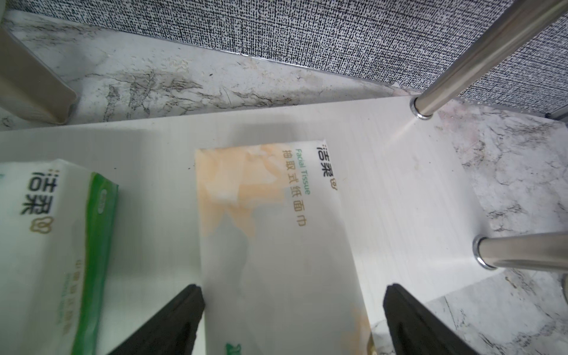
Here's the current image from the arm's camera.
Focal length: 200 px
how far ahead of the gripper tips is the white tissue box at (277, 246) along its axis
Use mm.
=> 17 mm
